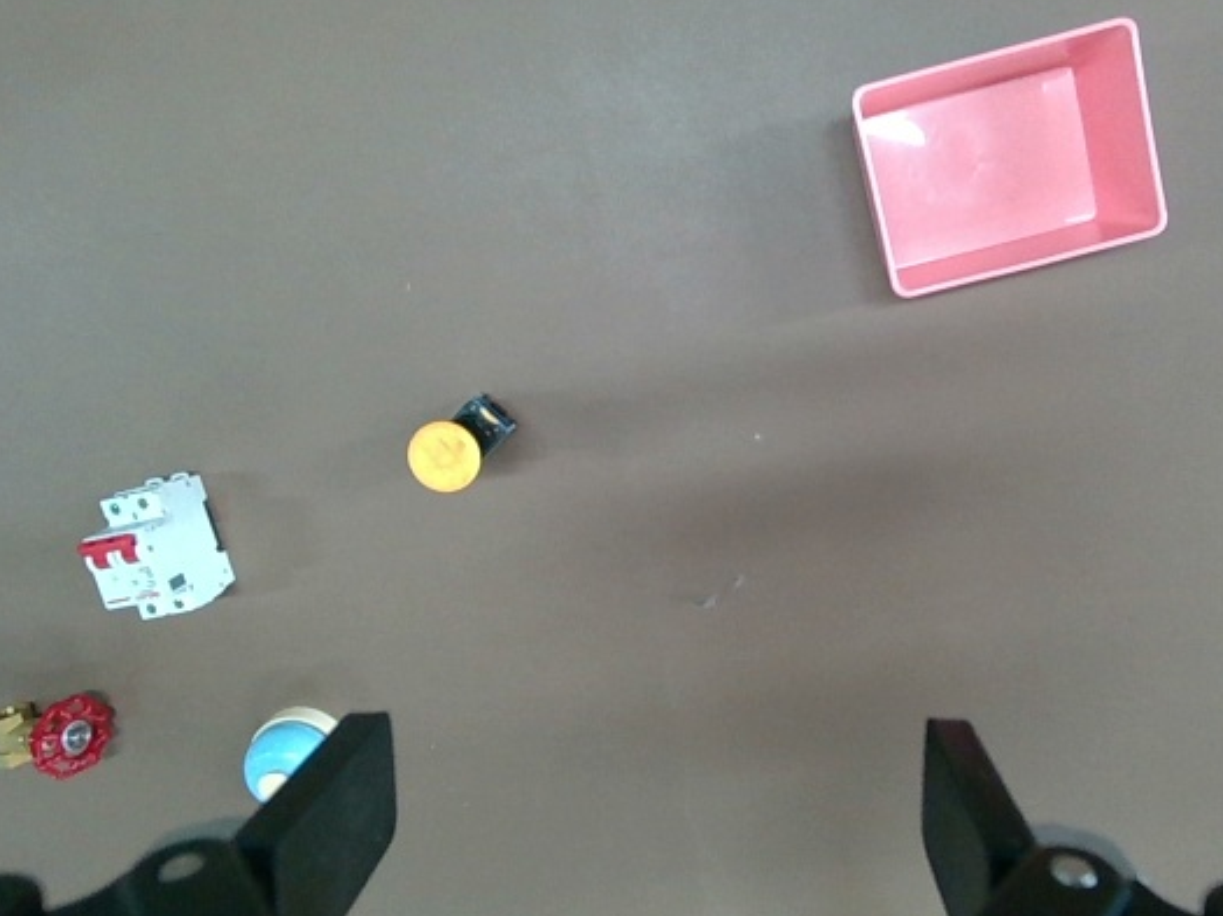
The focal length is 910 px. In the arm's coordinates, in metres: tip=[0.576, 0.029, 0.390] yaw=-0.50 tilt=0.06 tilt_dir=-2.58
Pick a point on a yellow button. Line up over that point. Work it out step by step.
Yellow button: at (448, 448)
Going straight down, the gripper lands at: (723, 402)
Gap right in the picture ~ -0.145 m
Gap up in the picture ~ -0.011 m
Picture right, in the arm's axes = (cos(yaw), sin(yaw)) = (cos(-0.50), sin(-0.50)) = (0.878, -0.479)
Picture up, in the arm's axes = (-sin(yaw), cos(yaw)) = (0.479, 0.878)
Move = gap right * picture right + gap up * picture up = -0.145 * (0.878, -0.479) + (-0.011) * (0.479, 0.878) = (-0.133, 0.060) m
Goal = tip + move = (0.576, 0.029) + (-0.133, 0.060) = (0.443, 0.089) m
Distance to move = sqrt((-0.133)**2 + 0.060**2) = 0.146 m
Lined up before moving (within 0.02 m)? 0.146 >= 0.02, so no
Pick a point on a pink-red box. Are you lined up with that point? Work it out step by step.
Pink-red box: at (1007, 157)
Going straight down, the gripper lands at: (723, 402)
Gap right in the picture ~ 0.167 m
Gap up in the picture ~ 0.143 m
Picture right, in the arm's axes = (cos(yaw), sin(yaw)) = (cos(-0.50), sin(-0.50)) = (0.878, -0.479)
Picture up, in the arm's axes = (-sin(yaw), cos(yaw)) = (0.479, 0.878)
Move = gap right * picture right + gap up * picture up = 0.167 * (0.878, -0.479) + 0.143 * (0.479, 0.878) = (0.215, 0.046) m
Goal = tip + move = (0.576, 0.029) + (0.215, 0.046) = (0.791, 0.075) m
Distance to move = sqrt(0.215**2 + 0.046**2) = 0.220 m
Lined up (within 0.02 m)? 0.220 >= 0.02, so no
